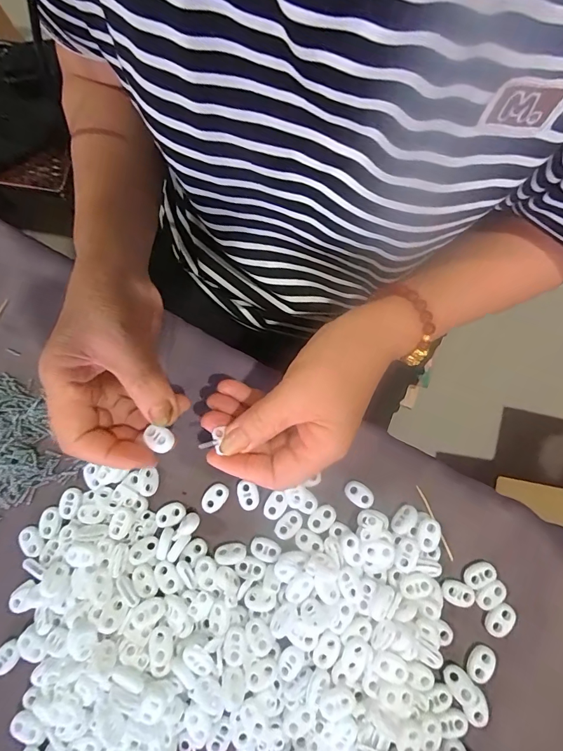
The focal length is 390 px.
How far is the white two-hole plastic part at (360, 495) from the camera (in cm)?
28.9
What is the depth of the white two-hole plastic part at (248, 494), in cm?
29.1
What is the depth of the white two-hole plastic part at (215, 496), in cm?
29.3
